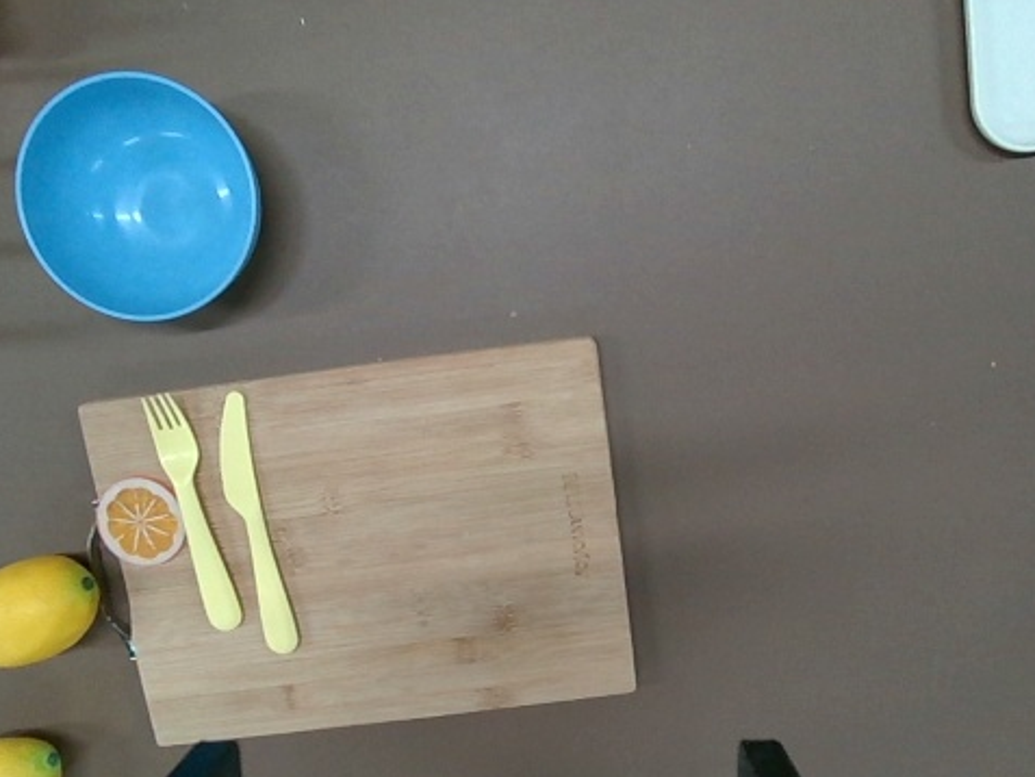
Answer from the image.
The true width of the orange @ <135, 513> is 5.5 cm.
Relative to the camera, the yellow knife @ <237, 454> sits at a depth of 53.2 cm.
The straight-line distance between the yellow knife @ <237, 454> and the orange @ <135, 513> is 7.8 cm.
